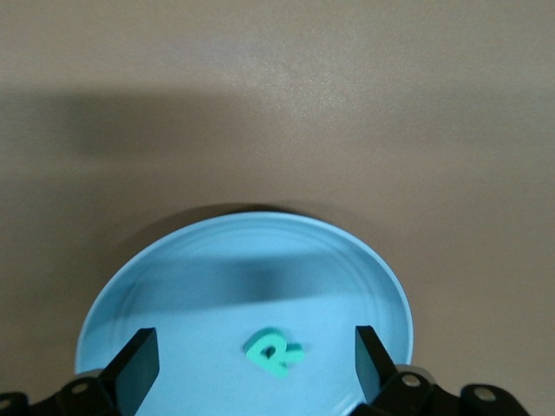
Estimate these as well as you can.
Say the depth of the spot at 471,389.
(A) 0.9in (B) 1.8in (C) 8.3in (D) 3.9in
D
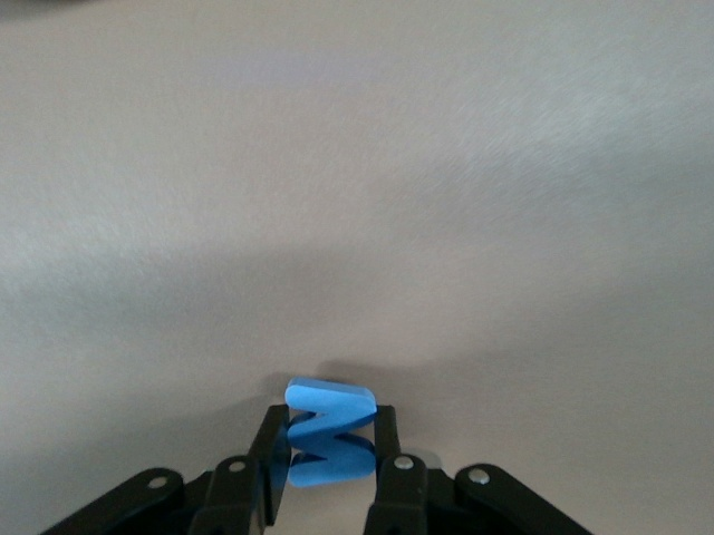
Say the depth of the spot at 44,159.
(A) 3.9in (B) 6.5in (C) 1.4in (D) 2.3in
B
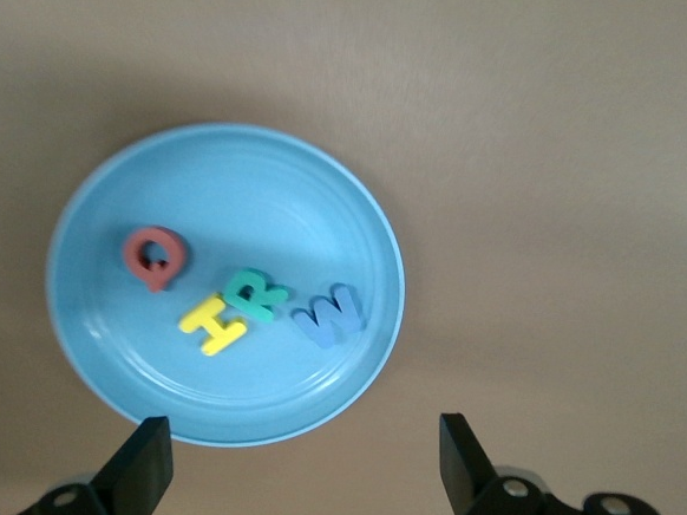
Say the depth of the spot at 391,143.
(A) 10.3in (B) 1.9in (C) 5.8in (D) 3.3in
A
